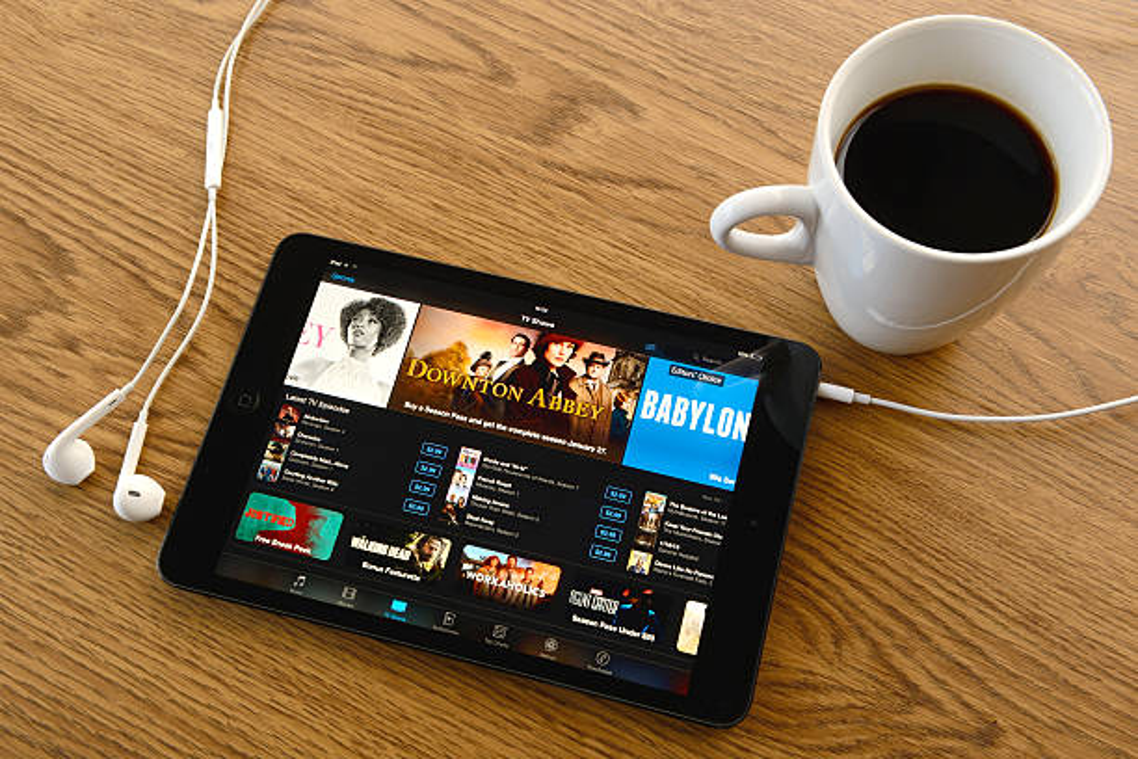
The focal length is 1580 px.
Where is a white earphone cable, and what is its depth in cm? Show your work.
Location: (199, 309)
Endpoints: (144, 421), (216, 190)
Size in the image = √((216 - 144)² + (421 - 190)²) = 242 px
Real size ≈ 8.9 cm
Depth = focal length · real size / size in the image = 1580 · 8.9 / 242 = 58.1 cm
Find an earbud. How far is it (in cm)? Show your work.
Location: (136, 486)
Endpoints: (134, 423), (138, 519)
Size in the image = √((138 - 134)² + (519 - 423)²) = 96 px
Real size ≈ 3.3 cm
Depth = focal length · real size / size in the image = 1580 · 3.3 / 96 = 54.3 cm
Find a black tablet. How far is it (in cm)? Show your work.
Location: (504, 475)
Endpoints: (214, 419), (783, 531)
Size in the image = √((783 - 214)² + (531 - 419)²) = 580 px
Real size ≈ 19.8 cm
Depth = focal length · real size / size in the image = 1580 · 19.8 / 580 = 53.9 cm
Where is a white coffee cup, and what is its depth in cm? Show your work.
Location: (897, 265)
Endpoints: (819, 287), (1064, 56)
Size in the image = √((1064 - 819)² + (287 - 56)²) = 337 px
Real size ≈ 10.7 cm
Depth = focal length · real size / size in the image = 1580 · 10.7 / 337 = 50.2 cm
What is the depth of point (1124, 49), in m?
0.591
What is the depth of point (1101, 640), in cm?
53.5
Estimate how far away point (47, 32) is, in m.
0.603
